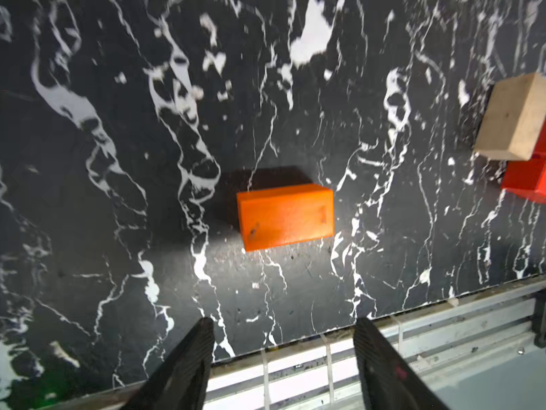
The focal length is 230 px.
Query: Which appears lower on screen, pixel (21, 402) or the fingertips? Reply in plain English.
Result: In the photo, pixel (21, 402) appears lower than the fingertips.
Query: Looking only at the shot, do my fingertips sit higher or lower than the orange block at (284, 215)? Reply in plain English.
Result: In the shot, the fingertips appear lower than the orange block at (284, 215).
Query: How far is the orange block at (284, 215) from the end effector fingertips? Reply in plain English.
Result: roughly 5.9 cm
